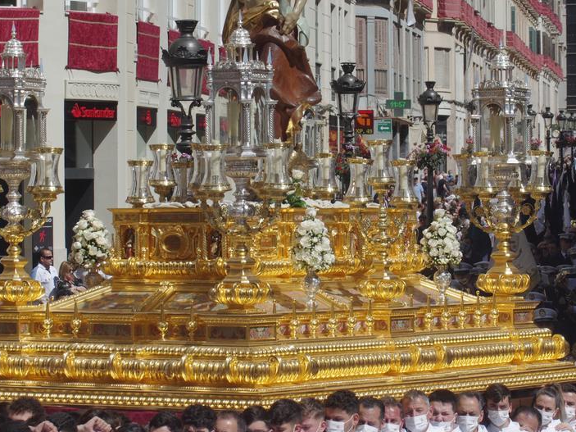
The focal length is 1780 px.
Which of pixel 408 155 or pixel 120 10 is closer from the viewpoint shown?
pixel 120 10

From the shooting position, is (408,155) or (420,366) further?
(408,155)

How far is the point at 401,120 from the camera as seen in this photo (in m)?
55.5

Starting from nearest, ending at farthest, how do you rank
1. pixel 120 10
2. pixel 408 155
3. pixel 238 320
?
pixel 238 320
pixel 120 10
pixel 408 155

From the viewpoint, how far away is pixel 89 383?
44.8 ft

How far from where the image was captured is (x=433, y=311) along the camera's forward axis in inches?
590

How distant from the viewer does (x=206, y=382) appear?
1311 centimetres

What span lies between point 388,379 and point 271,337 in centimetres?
104

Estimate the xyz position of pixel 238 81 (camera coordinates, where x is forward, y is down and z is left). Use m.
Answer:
(13.49, -1.02, 0.38)

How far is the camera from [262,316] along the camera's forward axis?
13.2 m

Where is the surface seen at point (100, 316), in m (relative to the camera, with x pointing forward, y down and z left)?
(14.17, 0.79, 1.49)

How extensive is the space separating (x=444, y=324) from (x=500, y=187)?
4.95 feet

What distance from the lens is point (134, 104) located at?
103 feet

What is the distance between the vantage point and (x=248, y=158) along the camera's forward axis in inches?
519

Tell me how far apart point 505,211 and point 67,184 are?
1612cm

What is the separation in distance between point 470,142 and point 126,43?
461 inches

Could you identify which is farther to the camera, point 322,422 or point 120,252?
point 120,252

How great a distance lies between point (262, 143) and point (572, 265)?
1217cm

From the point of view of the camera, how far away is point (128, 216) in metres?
14.9

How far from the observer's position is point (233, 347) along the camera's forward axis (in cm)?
1319

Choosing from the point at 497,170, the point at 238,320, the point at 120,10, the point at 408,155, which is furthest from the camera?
the point at 408,155

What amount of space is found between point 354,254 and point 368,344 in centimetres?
192

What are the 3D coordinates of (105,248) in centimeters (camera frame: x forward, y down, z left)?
(1792, 33, 184)
